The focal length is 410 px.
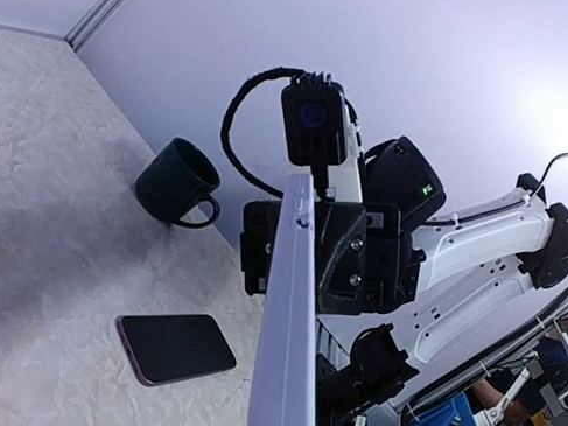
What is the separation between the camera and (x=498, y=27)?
602mm

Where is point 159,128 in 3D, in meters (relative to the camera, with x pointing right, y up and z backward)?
(-0.230, 0.157, -0.731)

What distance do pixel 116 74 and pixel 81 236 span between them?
46.1 cm

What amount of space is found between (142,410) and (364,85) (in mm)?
580

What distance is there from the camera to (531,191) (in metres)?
0.45

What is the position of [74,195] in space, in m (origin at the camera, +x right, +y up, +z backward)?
(-0.230, 0.022, -0.414)

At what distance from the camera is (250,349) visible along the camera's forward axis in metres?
0.51

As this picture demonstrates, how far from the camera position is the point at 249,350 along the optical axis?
507 millimetres

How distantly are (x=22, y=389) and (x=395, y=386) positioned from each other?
0.44 metres

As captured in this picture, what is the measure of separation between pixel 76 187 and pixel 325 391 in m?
0.43

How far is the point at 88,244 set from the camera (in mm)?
386

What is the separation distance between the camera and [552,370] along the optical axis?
27.42 inches

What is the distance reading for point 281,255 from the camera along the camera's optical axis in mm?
105

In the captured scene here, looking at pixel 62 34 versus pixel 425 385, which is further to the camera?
pixel 425 385

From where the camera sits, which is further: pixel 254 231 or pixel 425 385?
pixel 425 385

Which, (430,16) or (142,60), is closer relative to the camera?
(430,16)

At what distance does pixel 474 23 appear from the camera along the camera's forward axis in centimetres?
60.9

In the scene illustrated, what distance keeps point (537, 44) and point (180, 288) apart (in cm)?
70.3

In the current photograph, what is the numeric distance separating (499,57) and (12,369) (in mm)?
779

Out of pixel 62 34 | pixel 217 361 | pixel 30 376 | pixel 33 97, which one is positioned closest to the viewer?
pixel 30 376

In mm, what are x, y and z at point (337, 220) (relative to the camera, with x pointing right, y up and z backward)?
(30, -4, -228)

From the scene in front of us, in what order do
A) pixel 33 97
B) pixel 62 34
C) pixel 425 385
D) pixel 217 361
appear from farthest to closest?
pixel 425 385 > pixel 62 34 > pixel 33 97 > pixel 217 361

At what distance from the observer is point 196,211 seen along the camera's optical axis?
65.5 cm
